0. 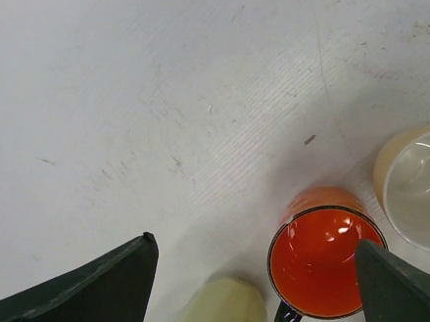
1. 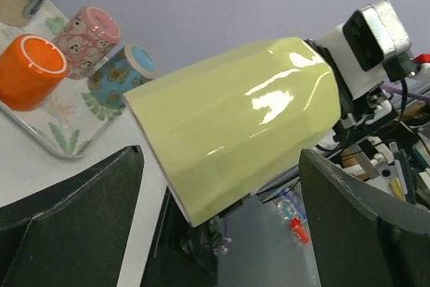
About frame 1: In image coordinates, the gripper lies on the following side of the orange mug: right.
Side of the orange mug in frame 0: right.
